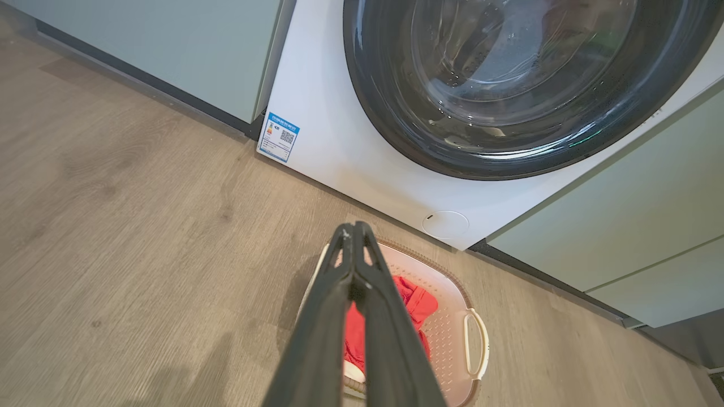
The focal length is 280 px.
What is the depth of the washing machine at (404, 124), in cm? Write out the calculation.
Actual span ≈ 71.2 cm
Opposite edges: (264, 124), (655, 124)
Apparent span = 655 - 264 = 391 px
Distance from the camera = focal length × actual span / apparent span = 280 × 71.2 / 391 = 51.0 cm
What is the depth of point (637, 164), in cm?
51.1
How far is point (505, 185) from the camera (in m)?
0.580
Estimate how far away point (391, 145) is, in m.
0.525
